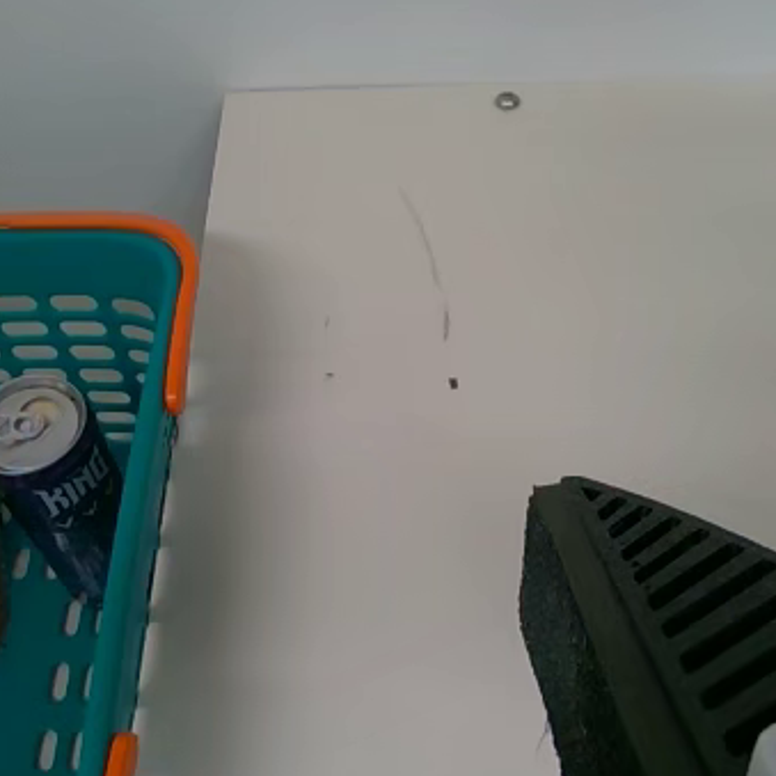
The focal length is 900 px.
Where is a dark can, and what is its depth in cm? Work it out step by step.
Position in the image: (35, 440)
Edges: (17, 516), (109, 449)
Apparent span = sqrt((109 - 17)^2 + (516 - 449)^2) = 114 px
Real span ≈ 5.2 cm
Depth = focal length * real span / apparent span = 900 * 5.2 / 114 = 41.1 cm
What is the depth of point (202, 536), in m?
0.383
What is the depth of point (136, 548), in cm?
31.2
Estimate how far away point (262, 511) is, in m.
0.388
